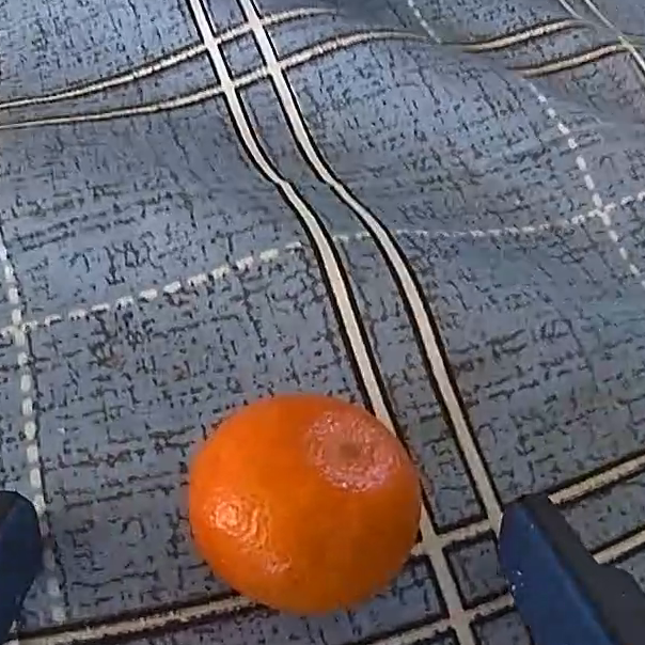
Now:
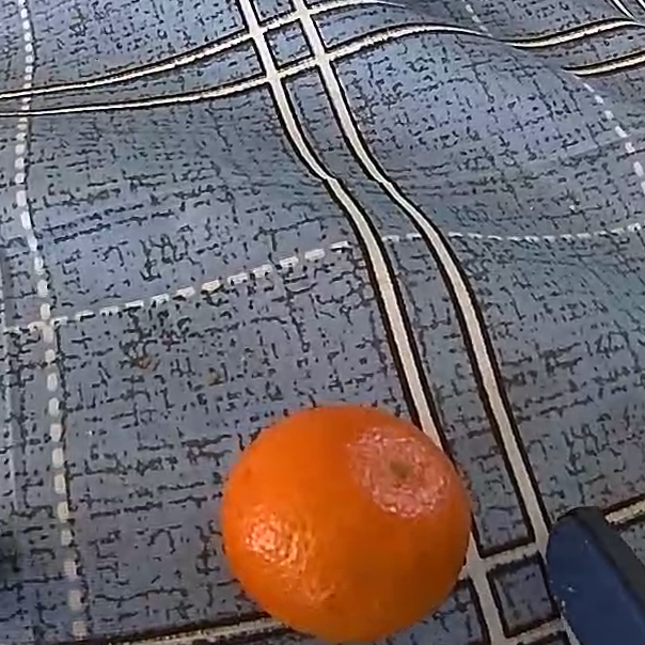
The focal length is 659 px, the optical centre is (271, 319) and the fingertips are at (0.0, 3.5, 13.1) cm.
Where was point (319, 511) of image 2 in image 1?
[275, 490]
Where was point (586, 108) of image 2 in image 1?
[530, 107]
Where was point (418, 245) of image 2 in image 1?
[367, 243]
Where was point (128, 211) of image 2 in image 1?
[92, 220]
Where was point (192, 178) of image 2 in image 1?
[152, 187]
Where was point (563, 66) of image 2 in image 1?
[508, 67]
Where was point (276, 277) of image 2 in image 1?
[233, 277]
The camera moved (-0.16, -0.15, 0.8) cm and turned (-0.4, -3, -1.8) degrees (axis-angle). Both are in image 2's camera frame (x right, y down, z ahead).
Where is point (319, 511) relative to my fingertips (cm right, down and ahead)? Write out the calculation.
Same point in image 1: (275, 490)
Lens distortion: small
Without the rotation = (275, 490) rotated by (0.4, 3, 1.8) degrees = (304, 486)
Parallax in y = 486 - 511 = -25 px
Pixels from centre = 486 - 319 = 167 px
Depth = (focal length * move down - pixels from centre * move ahead) / parallax = (659 * (-0.15) - 167 * 0.8) / (-25) = (-98.85 - 133.6) / (-25) = -232.45 / (-25) = 9.3 cm
Right of the camera = (x - centre x) * depth / focal length = (319 - 271) * 9.3 / 659 = 0.7 cm
Down from the camera = (y - centre y) * depth / focal length = (511 - 319) * 9.3 / 659 = 2.7 cm
Offset = (right, down, depth) - fingertips = (0.7, 2.7, 9.3) - (0.0, 3.5, 13.1) = (0.7, -0.8, -3.8) cm
Would closing now pinch that exact spot? maybe
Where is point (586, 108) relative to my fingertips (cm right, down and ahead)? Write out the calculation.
Same point in image 1: (530, 107)
Lens distortion: too large to triangulate
Depth ~ 16.0 cm
Right of the camera ~ 8.7 cm
Down from the camera ~ -5.8 cm
Offset = (right, down, depth) - fingertips = (8.7, -5.8, 16.0) - (0.0, 3.5, 13.1) = (8.7, -9.3, 2.9) cm
Would closing now pinch that exact spot? no
